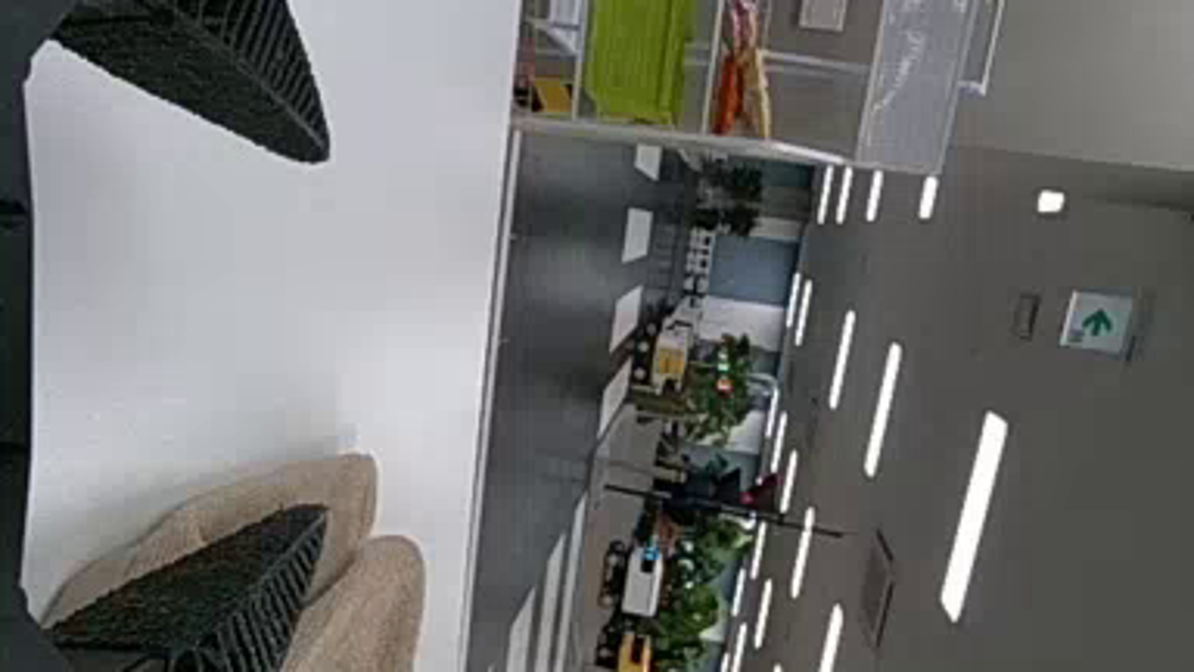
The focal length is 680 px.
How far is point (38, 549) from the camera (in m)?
0.222
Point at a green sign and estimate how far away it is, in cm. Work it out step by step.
Location: (1099, 325)
Endpoints: (1093, 348), (1103, 293)
Size in pixels = sqrt((1103 - 1093)^2 + (348 - 293)^2) = 56 px
Physical size ≈ 22.8 cm
Depth = focal length * physical size / size in pixels = 680 * 22.8 / 56 = 276.9 cm
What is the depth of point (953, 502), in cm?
443.6
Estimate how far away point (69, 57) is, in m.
0.208
